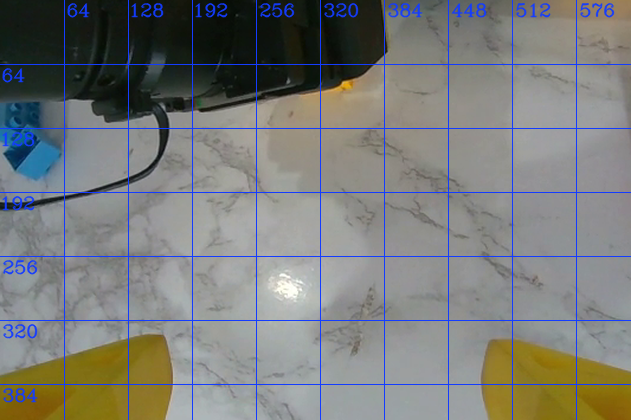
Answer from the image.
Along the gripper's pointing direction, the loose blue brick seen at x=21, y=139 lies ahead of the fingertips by 28.8 cm.
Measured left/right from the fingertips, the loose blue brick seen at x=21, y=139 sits 25.3 cm left.
